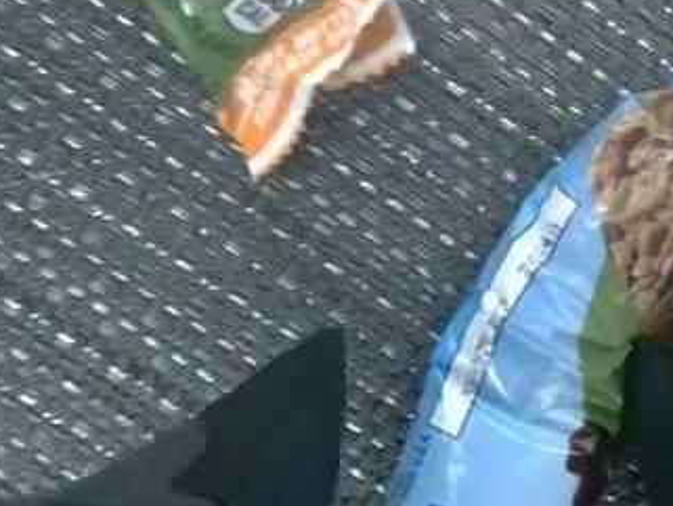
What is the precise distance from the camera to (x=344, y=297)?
0.116 m

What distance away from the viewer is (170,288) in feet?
0.394

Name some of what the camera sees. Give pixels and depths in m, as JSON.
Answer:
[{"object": "blue-wrapped bar", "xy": [634, 292], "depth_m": 0.087}]

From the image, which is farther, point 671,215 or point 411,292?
point 411,292

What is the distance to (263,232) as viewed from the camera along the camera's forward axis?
11.7 cm

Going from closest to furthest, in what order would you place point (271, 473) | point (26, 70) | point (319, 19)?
point (271, 473) < point (319, 19) < point (26, 70)

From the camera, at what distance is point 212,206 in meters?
0.117

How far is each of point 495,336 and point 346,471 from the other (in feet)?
0.141

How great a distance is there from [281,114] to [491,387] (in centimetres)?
4.9

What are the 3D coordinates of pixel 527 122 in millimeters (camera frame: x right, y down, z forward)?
(31, -21, 108)

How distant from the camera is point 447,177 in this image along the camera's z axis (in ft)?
0.363

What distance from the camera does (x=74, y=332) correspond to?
124 mm

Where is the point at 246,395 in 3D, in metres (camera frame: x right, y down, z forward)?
(-0.010, 0.017, 0.081)

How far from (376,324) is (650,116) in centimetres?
5.6

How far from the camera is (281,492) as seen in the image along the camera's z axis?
73 millimetres

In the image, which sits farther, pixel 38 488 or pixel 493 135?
pixel 38 488

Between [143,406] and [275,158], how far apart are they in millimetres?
52

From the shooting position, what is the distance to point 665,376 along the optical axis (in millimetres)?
85
